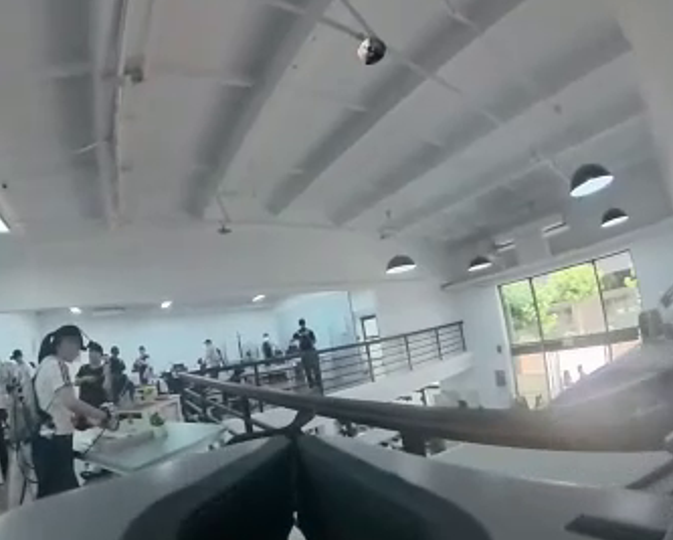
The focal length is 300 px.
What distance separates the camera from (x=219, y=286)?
4.348 m

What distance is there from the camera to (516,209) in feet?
18.894

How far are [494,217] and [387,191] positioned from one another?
257.6 centimetres

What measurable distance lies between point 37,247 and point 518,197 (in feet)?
26.279

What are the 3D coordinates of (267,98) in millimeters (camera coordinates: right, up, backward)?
(-564, 1526, -2466)

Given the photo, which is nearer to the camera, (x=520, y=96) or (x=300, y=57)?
(x=300, y=57)

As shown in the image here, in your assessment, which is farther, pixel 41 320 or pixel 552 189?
pixel 552 189

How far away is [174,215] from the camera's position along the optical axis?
413.0 cm

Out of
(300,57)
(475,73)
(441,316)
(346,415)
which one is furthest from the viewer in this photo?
(441,316)

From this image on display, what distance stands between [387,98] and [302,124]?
0.957 meters

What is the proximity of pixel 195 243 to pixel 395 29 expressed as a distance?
145.41 inches

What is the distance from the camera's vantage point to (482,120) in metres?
3.674

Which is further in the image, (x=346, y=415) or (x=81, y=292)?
(x=81, y=292)

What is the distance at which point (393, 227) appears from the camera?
18.194 ft

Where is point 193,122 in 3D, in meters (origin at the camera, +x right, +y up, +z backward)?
(-1.363, 1.483, -2.647)

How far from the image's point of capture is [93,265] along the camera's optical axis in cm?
344.4

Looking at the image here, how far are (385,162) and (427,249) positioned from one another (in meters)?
2.513

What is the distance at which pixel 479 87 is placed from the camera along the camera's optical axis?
2.997m

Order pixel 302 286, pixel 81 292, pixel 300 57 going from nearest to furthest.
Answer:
pixel 300 57
pixel 81 292
pixel 302 286

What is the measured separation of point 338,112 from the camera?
3220 millimetres

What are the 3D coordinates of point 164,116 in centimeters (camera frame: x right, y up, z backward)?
(-155.3, 147.7, -242.5)

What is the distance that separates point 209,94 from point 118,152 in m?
1.009

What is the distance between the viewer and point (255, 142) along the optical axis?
121.09 inches
